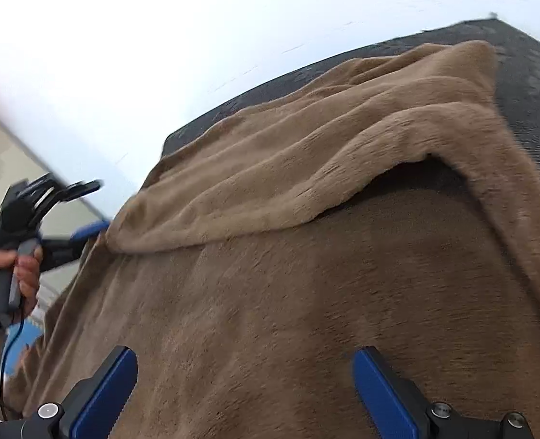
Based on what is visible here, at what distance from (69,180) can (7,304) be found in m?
1.014

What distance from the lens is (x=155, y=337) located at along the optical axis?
177mm

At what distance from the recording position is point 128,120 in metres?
0.714

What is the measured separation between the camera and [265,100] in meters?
0.512

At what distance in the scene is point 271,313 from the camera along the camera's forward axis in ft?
0.465

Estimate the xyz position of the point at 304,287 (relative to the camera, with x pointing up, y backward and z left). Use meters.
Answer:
(-0.033, -0.143, -0.017)

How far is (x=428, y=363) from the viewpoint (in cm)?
8.8

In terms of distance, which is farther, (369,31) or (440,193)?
(369,31)

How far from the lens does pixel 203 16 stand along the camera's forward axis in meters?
0.469

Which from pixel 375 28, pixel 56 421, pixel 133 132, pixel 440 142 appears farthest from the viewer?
pixel 133 132

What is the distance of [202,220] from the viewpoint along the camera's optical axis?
227 millimetres

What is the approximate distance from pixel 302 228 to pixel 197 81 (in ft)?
1.813

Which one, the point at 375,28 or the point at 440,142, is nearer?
the point at 440,142

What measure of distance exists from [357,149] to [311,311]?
8.6 cm

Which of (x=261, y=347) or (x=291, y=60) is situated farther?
(x=291, y=60)

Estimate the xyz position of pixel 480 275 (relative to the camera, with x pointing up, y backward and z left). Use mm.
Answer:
(-19, -98, -87)

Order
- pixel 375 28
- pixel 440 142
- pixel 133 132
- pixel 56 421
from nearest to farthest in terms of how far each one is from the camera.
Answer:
pixel 56 421 → pixel 440 142 → pixel 375 28 → pixel 133 132

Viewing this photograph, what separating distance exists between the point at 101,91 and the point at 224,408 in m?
0.803

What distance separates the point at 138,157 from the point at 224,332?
806 millimetres

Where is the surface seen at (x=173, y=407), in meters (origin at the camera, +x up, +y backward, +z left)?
(-0.097, -0.127, 0.050)

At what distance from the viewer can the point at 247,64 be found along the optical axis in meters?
0.545

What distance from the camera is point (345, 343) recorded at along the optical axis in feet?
0.368

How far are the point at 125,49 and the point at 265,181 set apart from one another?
59.5 centimetres
